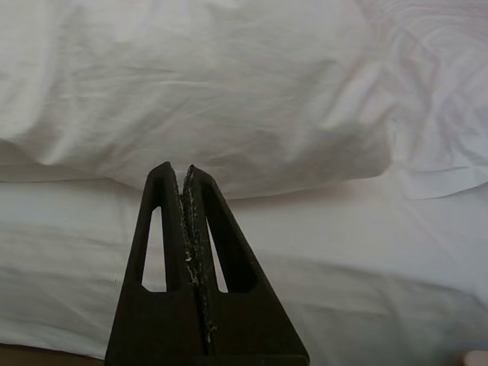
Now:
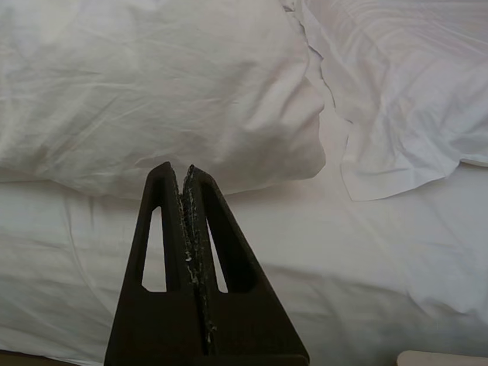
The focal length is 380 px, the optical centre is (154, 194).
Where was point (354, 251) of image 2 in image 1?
[413, 250]
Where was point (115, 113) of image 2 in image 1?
[189, 111]
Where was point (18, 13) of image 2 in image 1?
[88, 11]
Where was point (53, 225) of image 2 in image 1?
[107, 224]
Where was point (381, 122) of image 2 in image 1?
[434, 121]
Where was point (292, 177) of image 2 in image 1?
[357, 176]
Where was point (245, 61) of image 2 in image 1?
[324, 58]
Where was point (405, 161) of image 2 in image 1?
[462, 159]
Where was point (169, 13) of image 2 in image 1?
[250, 11]
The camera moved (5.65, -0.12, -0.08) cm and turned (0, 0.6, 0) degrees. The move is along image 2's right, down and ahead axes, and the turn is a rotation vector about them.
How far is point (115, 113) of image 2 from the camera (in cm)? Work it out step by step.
Match in image 1: (189, 111)
Lens distortion: small
Without the rotation = (189, 111) rotated by (0, -0.6, 0) degrees = (185, 111)
Shift in x = 185 - 115 = 70 px
Pixels from centre = 185 - 154 = 31 px
Depth = (focal length * move right - pixels from centre * move ahead) / shift = (380 * 5.65 - 31 * (-0.08)) / 70 = (2147 - (-2.48)) / 70 = 2149.48 / 70 = 30.7 cm
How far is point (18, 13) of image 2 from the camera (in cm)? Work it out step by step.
Match in image 1: (88, 11)
Lens distortion: small
Without the rotation = (88, 11) rotated by (0, -0.6, 0) degrees = (84, 11)
Shift in x = 84 - 18 = 66 px
Pixels from centre = 84 - 154 = -70 px
Depth = (focal length * move right - pixels from centre * move ahead) / shift = (380 * 5.65 - (-70) * (-0.08)) / 66 = (2147 - 5.6) / 66 = 2141.4 / 66 = 32.4 cm
